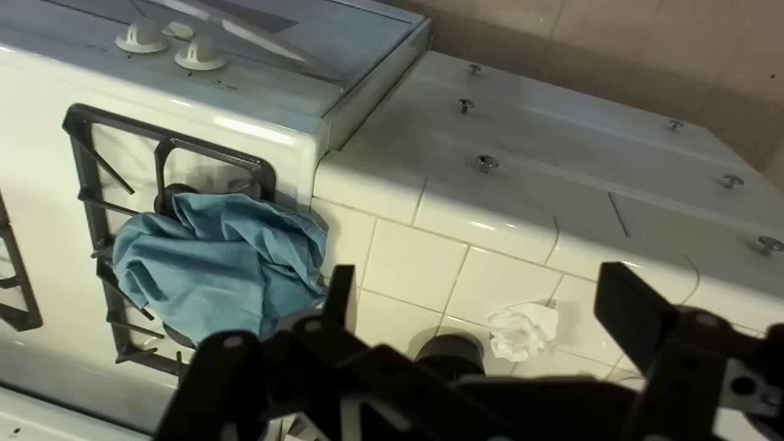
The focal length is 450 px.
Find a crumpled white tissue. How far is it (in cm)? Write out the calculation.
Position in the image: (521, 332)
Endpoints: (490, 337), (557, 327)
Span in the image = √((557 − 490)² + (337 − 327)²) = 68 px
Real span ≈ 8.5 cm
Depth = focal length × real span / span in the image = 450 × 8.5 / 68 = 56.2 cm
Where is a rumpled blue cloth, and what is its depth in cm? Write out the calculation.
Position in the image: (214, 275)
Endpoints: (112, 265), (321, 272)
Span in the image = √((321 − 112)² + (272 − 265)²) = 209 px
Real span ≈ 24.5 cm
Depth = focal length × real span / span in the image = 450 × 24.5 / 209 = 52.8 cm
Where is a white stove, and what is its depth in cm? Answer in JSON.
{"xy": [36, 158], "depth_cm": 56.9}
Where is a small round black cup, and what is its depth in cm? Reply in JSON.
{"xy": [451, 350], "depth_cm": 58.7}
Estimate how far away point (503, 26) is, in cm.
123.2
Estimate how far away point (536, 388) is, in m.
0.094
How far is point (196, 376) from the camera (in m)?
0.095
